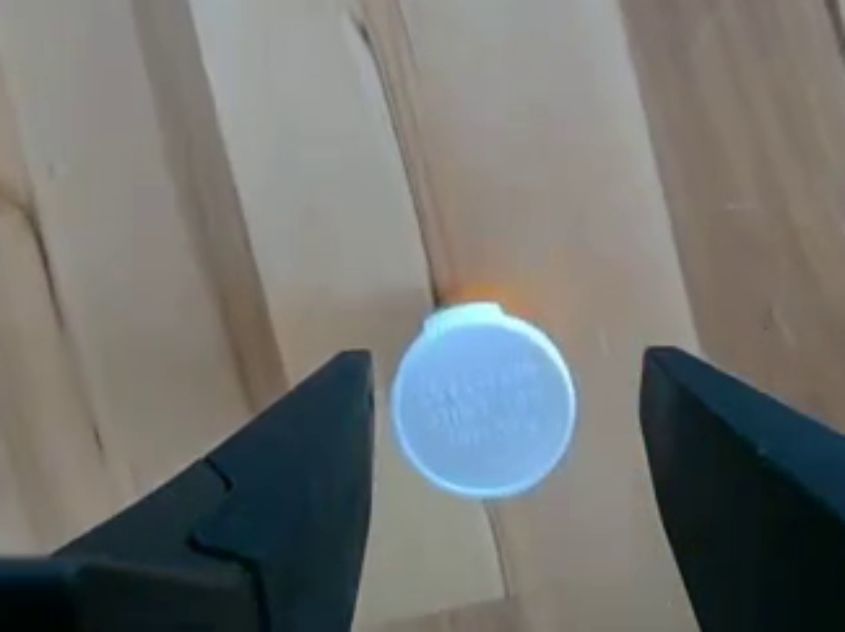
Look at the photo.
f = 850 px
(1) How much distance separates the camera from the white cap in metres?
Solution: The white cap sits about 0.117 m away.
